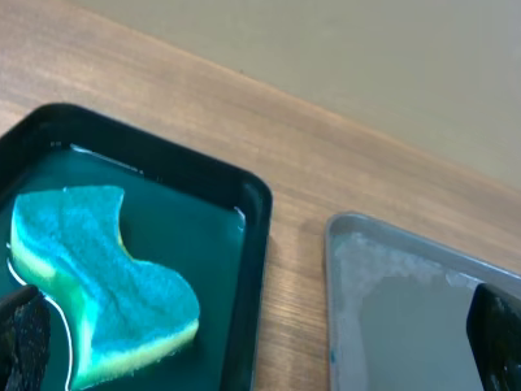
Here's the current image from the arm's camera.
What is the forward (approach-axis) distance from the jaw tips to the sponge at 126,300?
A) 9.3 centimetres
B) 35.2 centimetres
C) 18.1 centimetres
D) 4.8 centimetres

A) 9.3 centimetres

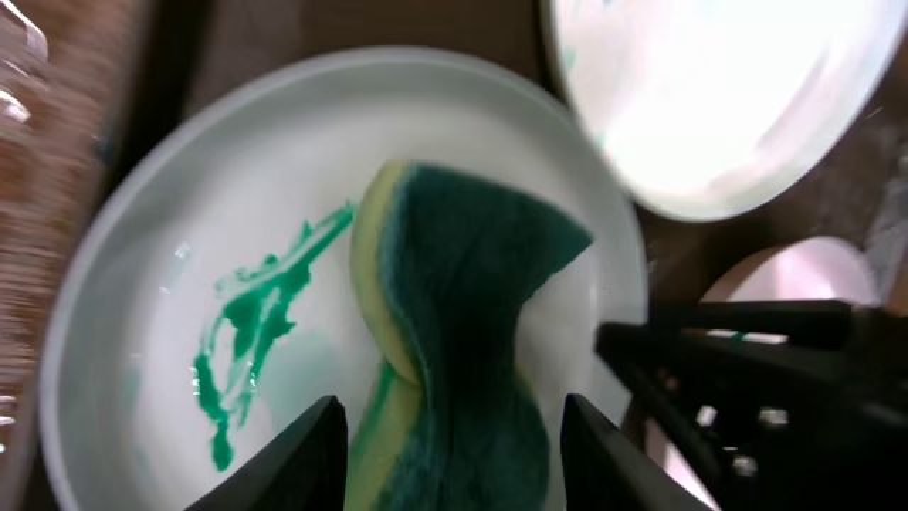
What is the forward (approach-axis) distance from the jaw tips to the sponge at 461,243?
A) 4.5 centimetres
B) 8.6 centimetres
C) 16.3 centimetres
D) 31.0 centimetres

A) 4.5 centimetres

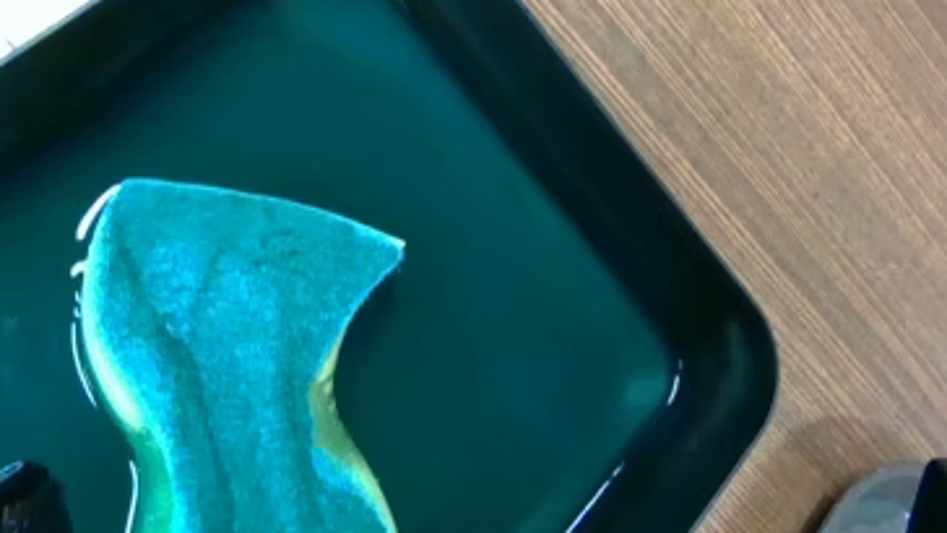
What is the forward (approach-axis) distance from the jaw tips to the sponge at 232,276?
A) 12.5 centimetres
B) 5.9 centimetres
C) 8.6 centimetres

C) 8.6 centimetres

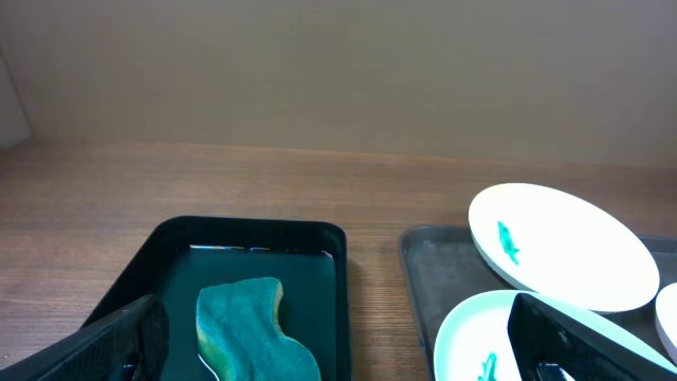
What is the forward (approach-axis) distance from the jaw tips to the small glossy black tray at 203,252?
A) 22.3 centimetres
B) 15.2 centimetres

A) 22.3 centimetres

